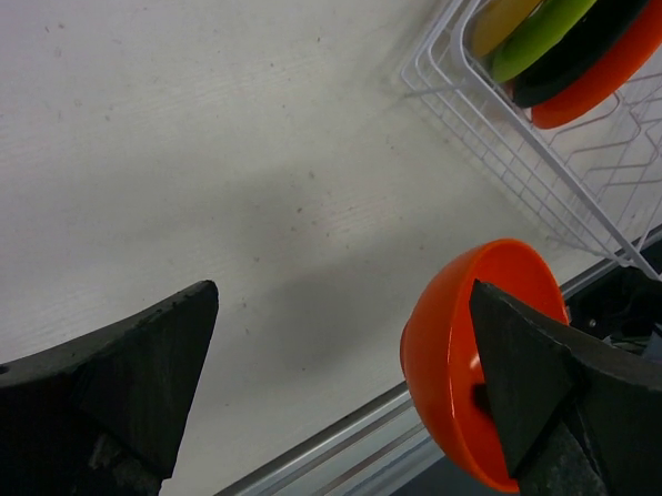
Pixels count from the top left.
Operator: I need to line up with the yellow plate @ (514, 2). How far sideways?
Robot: 5 inches right, approximately.
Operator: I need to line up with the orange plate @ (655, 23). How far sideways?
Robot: 8 inches right, approximately.
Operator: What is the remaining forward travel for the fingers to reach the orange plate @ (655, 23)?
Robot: Close to 9 inches.
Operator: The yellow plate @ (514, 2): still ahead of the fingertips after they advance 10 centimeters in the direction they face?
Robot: Yep.
